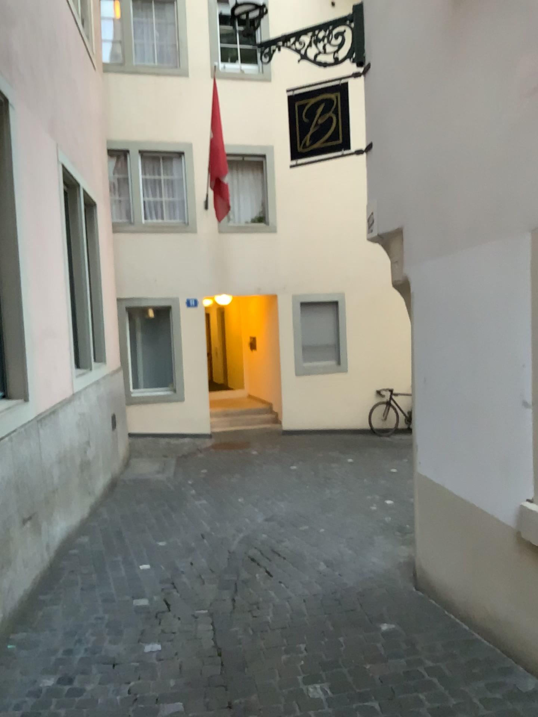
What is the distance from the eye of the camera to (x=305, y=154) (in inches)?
182

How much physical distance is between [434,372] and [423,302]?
43 cm

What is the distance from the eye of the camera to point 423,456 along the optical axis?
11.5 feet

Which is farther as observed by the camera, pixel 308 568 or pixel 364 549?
pixel 364 549

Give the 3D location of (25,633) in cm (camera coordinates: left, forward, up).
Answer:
(133, 329, -155)

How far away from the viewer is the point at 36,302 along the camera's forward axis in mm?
4402

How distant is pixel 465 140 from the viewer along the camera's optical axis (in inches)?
116

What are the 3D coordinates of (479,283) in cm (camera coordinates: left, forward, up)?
(-102, 289, 33)

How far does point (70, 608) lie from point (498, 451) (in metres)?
2.65

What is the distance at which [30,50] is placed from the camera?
14.6 ft

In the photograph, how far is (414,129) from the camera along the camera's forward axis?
3521mm

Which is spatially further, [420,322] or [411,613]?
[420,322]

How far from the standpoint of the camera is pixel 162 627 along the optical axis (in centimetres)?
334

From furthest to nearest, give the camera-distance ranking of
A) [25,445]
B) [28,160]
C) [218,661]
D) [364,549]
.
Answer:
[364,549] > [28,160] > [25,445] > [218,661]

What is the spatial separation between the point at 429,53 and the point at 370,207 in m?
1.17

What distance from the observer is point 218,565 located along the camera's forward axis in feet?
14.2

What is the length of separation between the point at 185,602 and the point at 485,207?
283cm

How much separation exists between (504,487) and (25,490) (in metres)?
2.87

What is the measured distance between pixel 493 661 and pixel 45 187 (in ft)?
14.8

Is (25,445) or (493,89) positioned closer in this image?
(493,89)

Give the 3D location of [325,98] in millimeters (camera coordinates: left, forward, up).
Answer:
(-429, 4492, 1895)

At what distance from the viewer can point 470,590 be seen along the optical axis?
10.1ft

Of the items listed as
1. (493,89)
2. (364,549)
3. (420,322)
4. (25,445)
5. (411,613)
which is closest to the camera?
(493,89)
